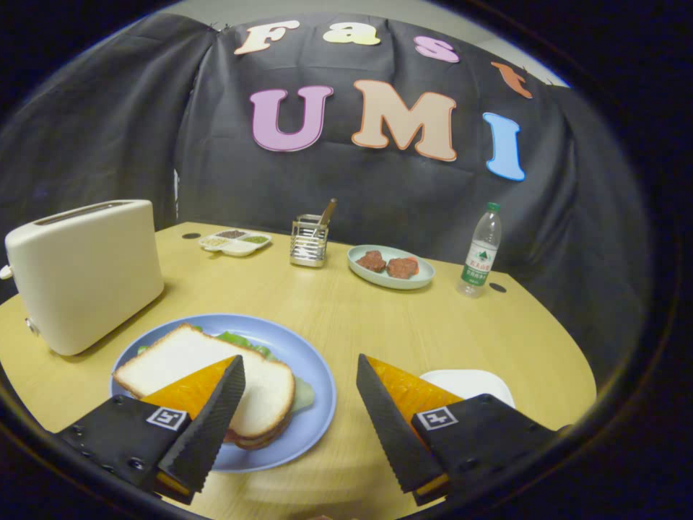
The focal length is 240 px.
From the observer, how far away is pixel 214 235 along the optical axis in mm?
620

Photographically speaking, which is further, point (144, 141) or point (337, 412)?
point (144, 141)

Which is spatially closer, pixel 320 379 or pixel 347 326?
pixel 320 379

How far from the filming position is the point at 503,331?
1.219 ft

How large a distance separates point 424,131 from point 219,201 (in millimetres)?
872

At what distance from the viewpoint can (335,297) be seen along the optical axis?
1.413 ft

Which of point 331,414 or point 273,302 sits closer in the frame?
point 331,414

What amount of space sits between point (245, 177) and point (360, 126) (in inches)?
19.55

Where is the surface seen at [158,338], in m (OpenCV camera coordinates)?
(-0.212, 0.103, 0.194)

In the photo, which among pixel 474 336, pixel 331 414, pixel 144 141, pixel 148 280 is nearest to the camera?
pixel 331 414

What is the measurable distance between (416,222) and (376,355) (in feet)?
2.153

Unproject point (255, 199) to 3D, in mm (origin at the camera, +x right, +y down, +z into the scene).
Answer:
(-350, -278, 860)

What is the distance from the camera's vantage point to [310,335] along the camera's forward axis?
1.023 feet

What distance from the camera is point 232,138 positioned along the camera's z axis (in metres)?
0.760

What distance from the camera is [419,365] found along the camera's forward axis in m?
0.279

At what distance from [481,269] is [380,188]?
486 millimetres

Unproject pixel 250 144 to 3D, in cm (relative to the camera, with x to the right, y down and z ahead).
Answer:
(-35.5, -53.2, 77.4)

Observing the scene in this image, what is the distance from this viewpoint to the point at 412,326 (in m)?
0.369

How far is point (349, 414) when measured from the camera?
19.1 cm

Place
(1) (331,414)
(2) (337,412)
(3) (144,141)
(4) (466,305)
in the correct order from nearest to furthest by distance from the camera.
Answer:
(1) (331,414)
(2) (337,412)
(4) (466,305)
(3) (144,141)

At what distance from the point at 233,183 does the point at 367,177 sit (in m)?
0.531

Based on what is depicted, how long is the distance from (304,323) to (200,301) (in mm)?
184

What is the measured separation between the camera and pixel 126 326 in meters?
0.219
